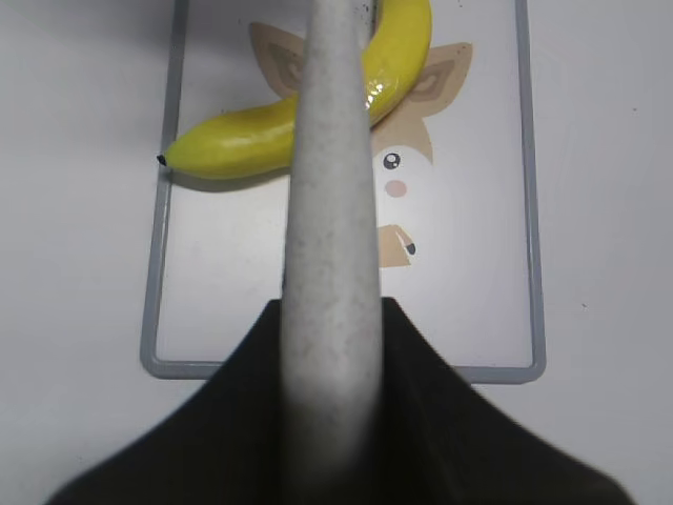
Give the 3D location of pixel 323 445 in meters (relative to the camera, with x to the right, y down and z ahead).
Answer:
(-0.003, 0.036, 0.087)

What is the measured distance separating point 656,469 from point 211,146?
305 mm

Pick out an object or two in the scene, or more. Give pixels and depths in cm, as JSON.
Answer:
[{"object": "knife handle", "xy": [331, 241], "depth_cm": 9.3}]

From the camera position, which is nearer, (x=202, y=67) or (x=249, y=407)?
(x=249, y=407)

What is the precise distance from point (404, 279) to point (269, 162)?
100 millimetres

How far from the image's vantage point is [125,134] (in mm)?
298

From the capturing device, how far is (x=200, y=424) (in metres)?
0.07

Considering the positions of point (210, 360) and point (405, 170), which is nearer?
point (210, 360)

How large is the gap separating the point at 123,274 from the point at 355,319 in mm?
228

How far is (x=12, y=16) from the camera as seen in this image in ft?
1.00

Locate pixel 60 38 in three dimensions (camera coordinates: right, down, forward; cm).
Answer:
(-16.3, -11.4, 30.4)

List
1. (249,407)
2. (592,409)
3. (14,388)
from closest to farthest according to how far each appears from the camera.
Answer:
1. (249,407)
2. (14,388)
3. (592,409)

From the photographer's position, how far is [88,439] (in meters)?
0.27

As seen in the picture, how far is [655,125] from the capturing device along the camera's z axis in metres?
0.33

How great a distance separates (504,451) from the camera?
6.5cm

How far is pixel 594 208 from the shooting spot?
12.53 inches

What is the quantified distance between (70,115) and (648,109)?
352mm

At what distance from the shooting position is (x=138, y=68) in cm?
30.6
